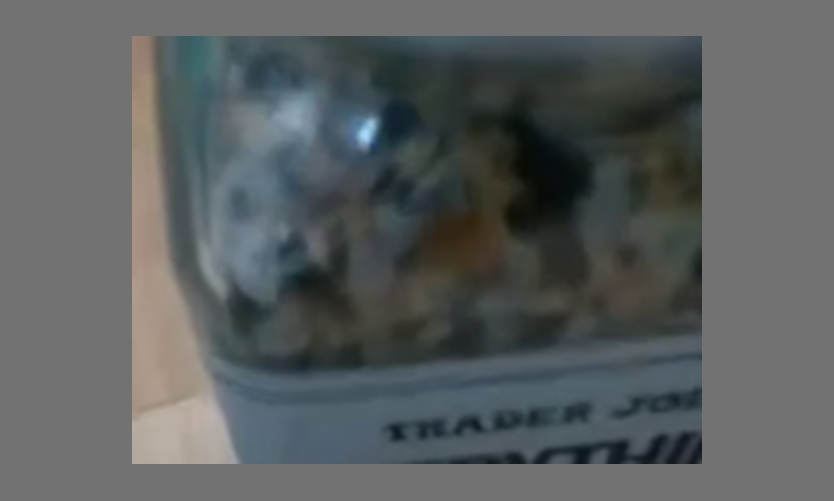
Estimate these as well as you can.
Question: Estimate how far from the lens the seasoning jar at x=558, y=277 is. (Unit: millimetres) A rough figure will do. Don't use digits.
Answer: Fifty-one millimetres.

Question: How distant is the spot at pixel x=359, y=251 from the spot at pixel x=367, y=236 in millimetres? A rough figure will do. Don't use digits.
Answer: One millimetre.

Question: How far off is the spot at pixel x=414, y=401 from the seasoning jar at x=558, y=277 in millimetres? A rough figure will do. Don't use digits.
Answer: Twelve millimetres.

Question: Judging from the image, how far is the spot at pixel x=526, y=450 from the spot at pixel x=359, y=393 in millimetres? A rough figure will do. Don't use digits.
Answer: Fifteen millimetres.

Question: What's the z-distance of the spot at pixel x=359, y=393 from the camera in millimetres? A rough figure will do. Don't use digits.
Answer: Fifty-four millimetres.

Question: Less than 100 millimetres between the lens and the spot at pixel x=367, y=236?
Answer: Yep.

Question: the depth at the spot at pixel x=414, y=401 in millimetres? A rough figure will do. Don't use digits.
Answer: Fifty-six millimetres.

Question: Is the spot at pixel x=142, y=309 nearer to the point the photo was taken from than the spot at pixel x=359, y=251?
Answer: Nope.

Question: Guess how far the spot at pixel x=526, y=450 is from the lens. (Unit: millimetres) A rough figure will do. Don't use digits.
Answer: Sixty-three millimetres.

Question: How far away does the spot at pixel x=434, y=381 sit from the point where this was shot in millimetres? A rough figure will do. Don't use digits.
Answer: Fifty-five millimetres.

